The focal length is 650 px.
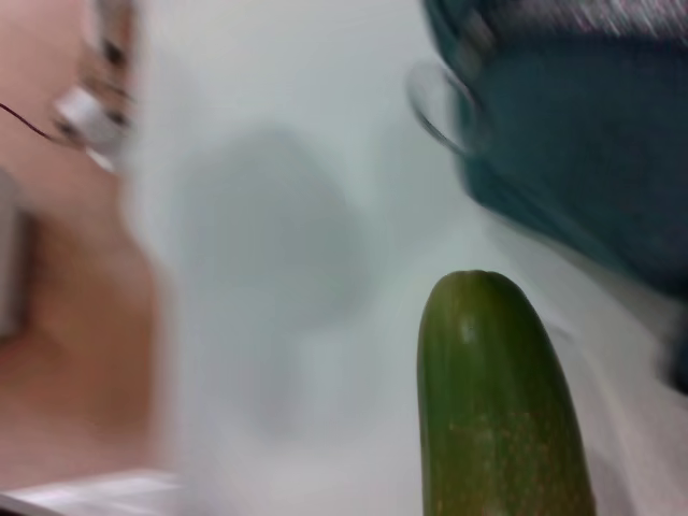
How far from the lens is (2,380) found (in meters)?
1.054

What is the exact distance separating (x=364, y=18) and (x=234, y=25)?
0.257 feet

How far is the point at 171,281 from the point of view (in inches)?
11.96

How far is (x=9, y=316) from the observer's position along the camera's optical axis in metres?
1.094

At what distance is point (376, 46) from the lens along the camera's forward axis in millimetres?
328

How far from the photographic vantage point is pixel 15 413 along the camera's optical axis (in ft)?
3.358

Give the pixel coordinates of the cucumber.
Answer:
(500, 399)

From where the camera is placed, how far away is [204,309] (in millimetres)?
291

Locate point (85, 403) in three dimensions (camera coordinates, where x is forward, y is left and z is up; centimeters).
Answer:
(100.7, 40.7, -22.0)

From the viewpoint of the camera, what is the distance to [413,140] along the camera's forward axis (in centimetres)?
29.5

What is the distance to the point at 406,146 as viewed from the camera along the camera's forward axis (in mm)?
294

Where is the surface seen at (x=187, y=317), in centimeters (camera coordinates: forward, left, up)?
(29.3, 7.3, -2.6)
